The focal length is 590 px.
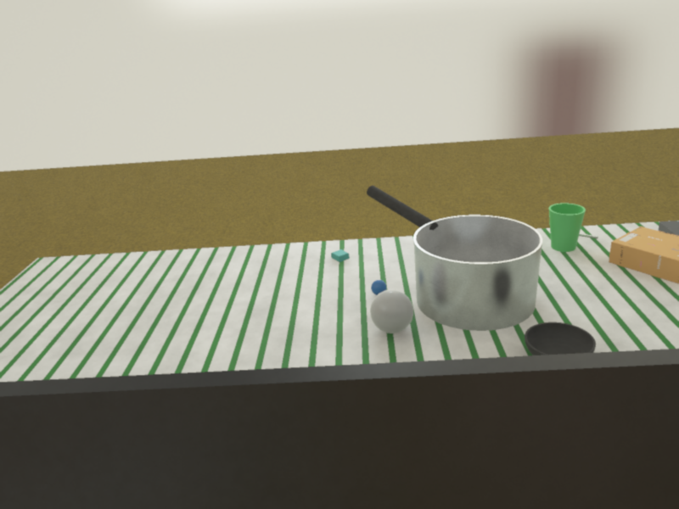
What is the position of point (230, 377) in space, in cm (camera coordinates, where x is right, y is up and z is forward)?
(-8.7, -9.7, 46.5)

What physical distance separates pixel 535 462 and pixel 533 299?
470mm

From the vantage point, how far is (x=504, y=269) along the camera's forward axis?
85.3cm

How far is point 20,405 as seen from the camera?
0.466m

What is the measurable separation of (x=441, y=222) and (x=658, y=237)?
1.326ft

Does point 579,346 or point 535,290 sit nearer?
point 579,346

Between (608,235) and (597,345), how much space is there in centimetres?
42.7

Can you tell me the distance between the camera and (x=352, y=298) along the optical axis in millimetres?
1021

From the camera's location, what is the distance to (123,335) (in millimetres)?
958

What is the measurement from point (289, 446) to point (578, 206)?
33.84 inches

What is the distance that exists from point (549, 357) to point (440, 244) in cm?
58.3

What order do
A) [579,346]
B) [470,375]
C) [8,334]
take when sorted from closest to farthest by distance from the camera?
[470,375]
[579,346]
[8,334]

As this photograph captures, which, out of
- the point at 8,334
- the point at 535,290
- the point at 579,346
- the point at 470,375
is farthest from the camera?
the point at 8,334

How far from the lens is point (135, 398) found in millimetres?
462

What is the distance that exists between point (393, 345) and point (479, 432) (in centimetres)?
40.7

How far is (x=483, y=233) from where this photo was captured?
103.2 cm

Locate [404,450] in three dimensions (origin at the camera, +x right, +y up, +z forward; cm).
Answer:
(5.3, -16.0, 47.9)

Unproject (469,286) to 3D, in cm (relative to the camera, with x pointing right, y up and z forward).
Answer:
(19.3, -4.7, 86.8)

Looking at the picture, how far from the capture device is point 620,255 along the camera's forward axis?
1.054 metres

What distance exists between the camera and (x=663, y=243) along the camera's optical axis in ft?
3.401

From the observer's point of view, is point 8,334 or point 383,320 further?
point 8,334

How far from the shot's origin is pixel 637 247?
3.383 ft

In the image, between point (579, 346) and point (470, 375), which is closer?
point (470, 375)
